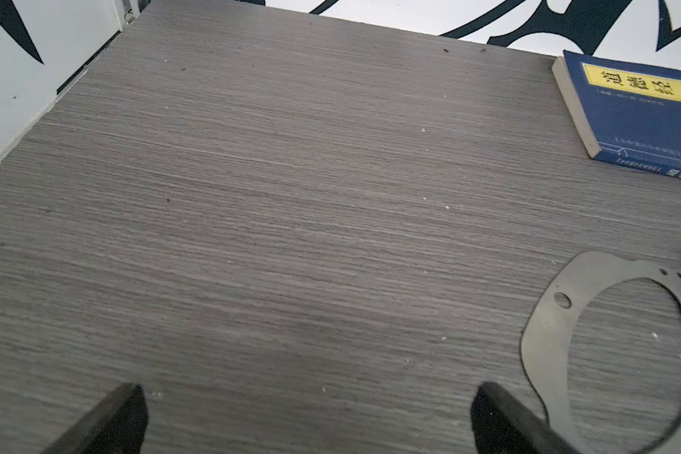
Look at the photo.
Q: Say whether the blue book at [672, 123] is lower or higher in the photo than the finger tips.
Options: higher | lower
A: higher
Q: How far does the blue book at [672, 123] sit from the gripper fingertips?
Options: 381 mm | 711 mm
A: 381 mm
